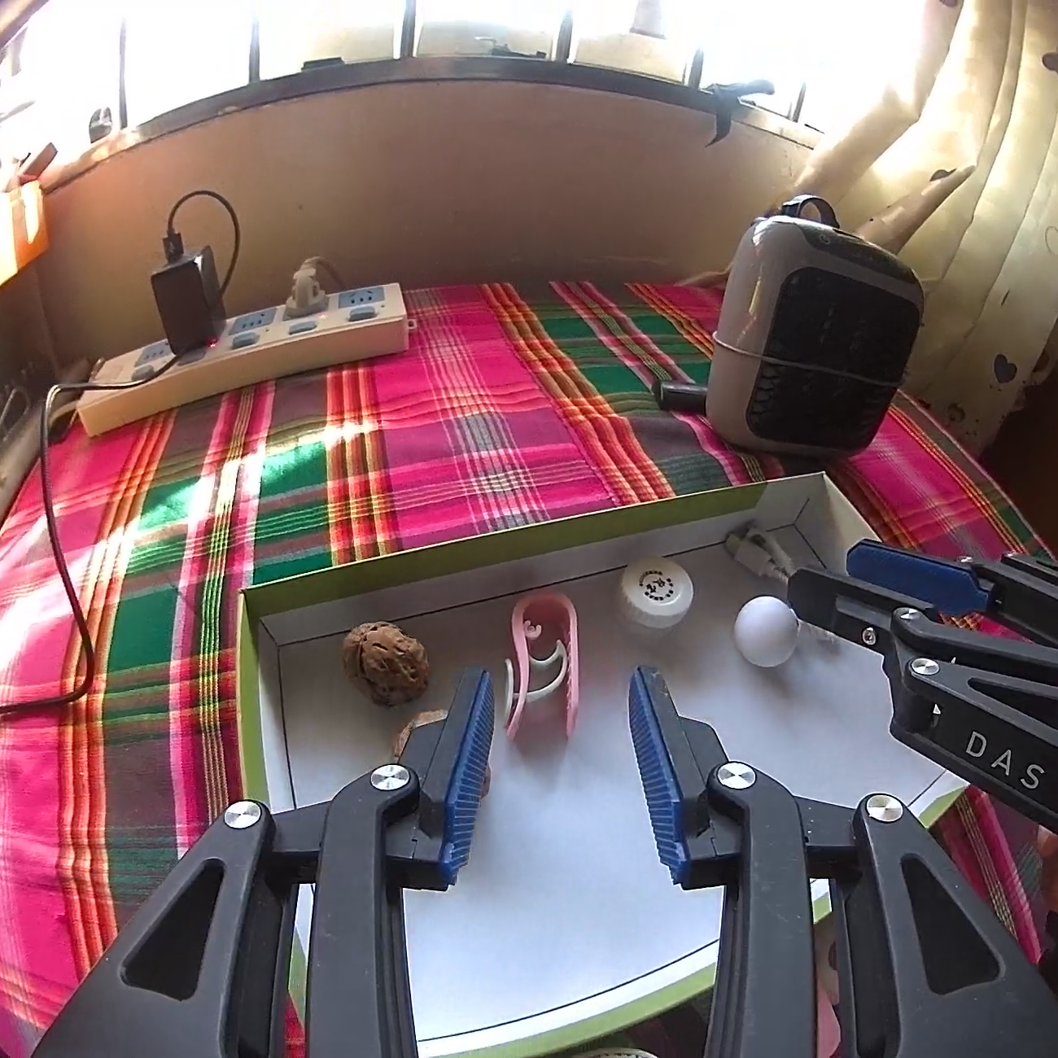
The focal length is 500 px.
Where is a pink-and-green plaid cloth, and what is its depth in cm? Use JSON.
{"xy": [413, 424], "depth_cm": 25.2}
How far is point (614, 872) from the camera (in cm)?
12.8
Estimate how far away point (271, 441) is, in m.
0.235
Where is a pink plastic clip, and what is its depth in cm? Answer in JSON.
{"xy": [544, 664], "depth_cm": 15.7}
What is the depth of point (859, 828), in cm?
6.2
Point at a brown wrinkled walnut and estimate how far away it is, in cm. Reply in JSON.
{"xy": [385, 662], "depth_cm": 13.5}
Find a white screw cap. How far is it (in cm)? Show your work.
Location: (655, 595)
Edges: (655, 557), (655, 631)
Apparent span = 631 − 557 = 74 px
Physical span ≈ 2.7 cm
Distance = focal length × physical span ÷ apparent span = 500 × 2.7 ÷ 74 = 18.2 cm
